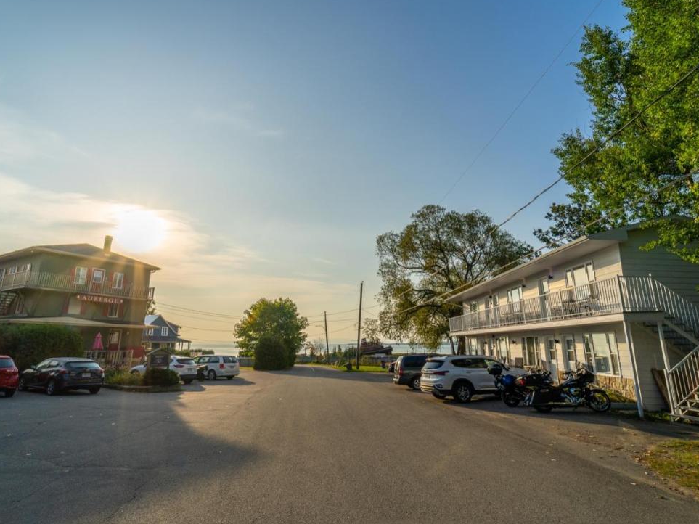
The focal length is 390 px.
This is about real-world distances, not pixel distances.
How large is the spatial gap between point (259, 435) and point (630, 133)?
2070 centimetres

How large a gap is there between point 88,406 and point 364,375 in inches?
1053

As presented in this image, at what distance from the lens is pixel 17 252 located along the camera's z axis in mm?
29438

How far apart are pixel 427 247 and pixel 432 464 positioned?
3212 cm

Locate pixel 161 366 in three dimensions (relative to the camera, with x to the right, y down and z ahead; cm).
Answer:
(-1114, 615, 2332)

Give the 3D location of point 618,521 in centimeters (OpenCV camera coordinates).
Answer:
(317, 305, 476)

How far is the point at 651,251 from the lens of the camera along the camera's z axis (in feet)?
53.7

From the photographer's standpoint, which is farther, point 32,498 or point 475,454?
point 475,454

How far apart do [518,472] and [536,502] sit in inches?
56.6

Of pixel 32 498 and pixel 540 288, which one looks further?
pixel 540 288

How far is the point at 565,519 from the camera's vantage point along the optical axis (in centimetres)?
476

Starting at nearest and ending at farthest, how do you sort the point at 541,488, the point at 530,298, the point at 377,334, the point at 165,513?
the point at 165,513 → the point at 541,488 → the point at 530,298 → the point at 377,334

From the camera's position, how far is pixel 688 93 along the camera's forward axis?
39.3ft

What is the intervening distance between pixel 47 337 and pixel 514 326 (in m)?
25.1

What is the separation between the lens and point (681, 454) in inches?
312

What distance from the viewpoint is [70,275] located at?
97.3 feet

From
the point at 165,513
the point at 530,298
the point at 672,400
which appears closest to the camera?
the point at 165,513

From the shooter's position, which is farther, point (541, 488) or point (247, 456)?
point (247, 456)

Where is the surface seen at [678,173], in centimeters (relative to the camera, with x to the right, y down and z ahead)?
(1553, -418, 1882)

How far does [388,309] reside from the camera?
129 feet

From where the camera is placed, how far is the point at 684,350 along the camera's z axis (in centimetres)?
1416

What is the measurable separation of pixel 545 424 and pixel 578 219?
83.7 ft

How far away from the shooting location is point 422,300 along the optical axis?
125 ft
